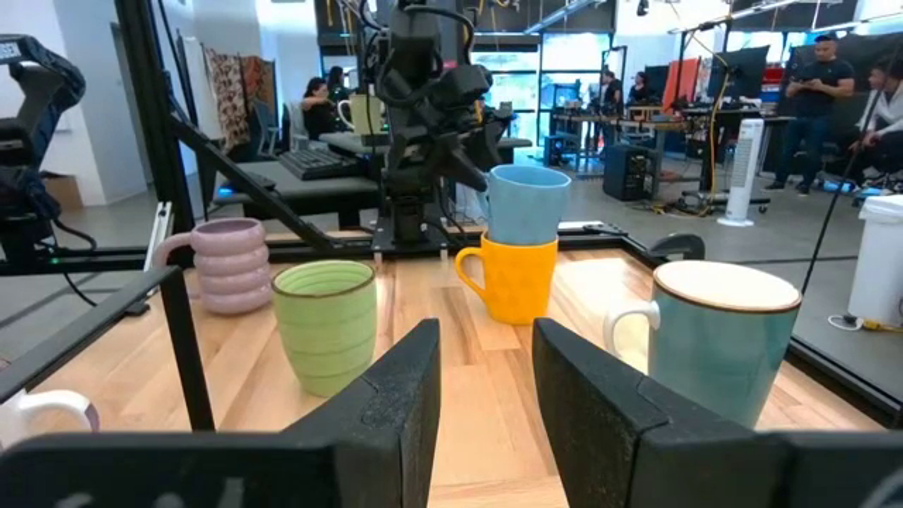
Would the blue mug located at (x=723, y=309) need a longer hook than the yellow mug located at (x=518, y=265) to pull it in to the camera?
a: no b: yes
a
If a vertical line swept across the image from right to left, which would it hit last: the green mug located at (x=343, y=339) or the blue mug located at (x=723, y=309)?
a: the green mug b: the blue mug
a
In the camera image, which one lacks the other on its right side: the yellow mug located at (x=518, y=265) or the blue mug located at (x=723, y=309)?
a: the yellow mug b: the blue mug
b
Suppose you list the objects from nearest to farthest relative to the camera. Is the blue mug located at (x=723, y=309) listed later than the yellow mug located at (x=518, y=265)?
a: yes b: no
b
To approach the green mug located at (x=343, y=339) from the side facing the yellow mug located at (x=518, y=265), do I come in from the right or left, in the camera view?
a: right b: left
a
